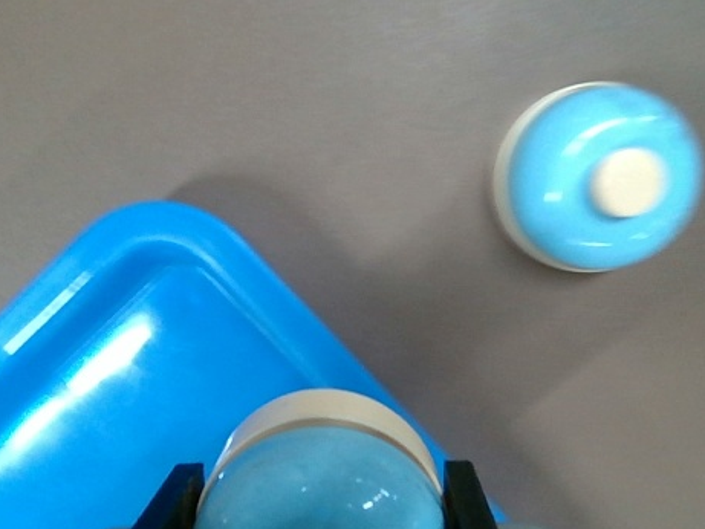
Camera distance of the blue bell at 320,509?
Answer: ~11.8 cm.
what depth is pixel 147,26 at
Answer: ~20.9 cm.
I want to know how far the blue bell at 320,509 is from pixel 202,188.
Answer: ~13.4 cm.
